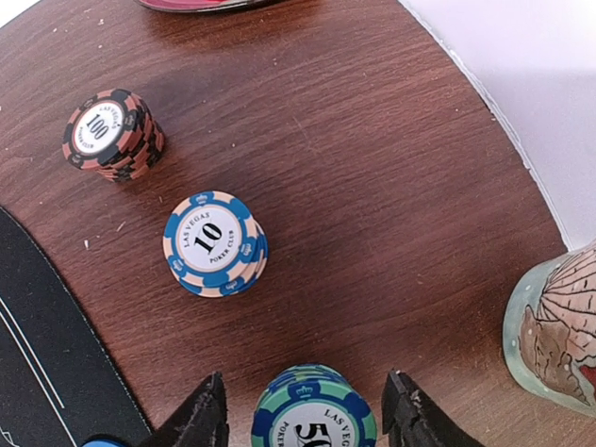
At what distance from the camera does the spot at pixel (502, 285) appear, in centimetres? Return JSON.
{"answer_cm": 14.0}

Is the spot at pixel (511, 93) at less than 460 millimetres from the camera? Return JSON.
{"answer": true}

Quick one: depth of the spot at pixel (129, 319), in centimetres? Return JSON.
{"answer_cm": 13.6}

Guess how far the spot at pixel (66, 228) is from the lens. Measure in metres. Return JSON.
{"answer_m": 0.147}

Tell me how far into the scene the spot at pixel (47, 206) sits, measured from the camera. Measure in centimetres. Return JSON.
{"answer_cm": 15.0}

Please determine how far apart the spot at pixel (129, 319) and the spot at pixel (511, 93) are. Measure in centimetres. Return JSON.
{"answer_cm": 30.1}

